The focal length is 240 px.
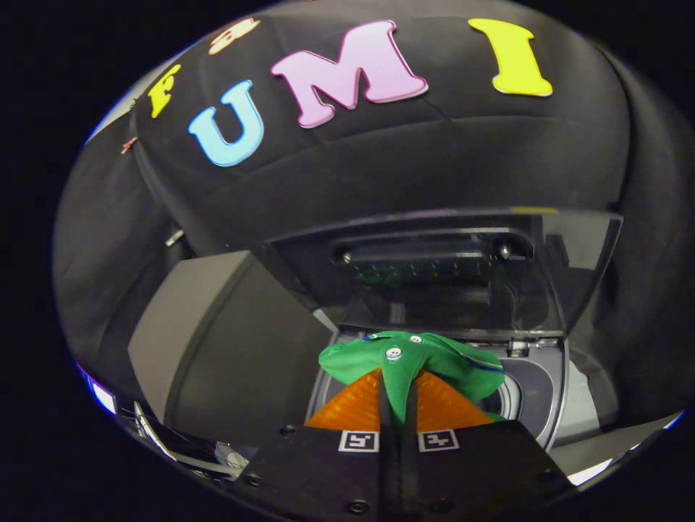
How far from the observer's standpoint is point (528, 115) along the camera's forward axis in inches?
12.93

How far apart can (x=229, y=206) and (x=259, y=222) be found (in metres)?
0.161

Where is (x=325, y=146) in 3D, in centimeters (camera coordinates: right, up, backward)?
(-7.6, 35.5, -57.5)

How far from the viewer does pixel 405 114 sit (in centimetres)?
45.2

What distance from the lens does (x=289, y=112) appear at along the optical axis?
1.692 ft

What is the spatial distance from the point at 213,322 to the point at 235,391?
0.403ft

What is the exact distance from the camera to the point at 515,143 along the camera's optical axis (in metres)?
0.401

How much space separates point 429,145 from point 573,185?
1.400ft

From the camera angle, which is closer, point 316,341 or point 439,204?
point 316,341

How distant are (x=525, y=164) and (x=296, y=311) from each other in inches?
26.18

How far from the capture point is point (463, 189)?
54.9 cm

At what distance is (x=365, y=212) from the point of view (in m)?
0.706

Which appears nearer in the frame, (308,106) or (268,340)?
(268,340)

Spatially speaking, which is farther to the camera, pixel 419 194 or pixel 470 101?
pixel 419 194

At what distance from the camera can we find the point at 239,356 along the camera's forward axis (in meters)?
0.302

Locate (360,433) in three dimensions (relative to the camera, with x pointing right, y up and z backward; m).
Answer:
(0.000, -0.069, -0.063)

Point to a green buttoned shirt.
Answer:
(409, 362)

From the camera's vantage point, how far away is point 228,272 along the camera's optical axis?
12.75 inches
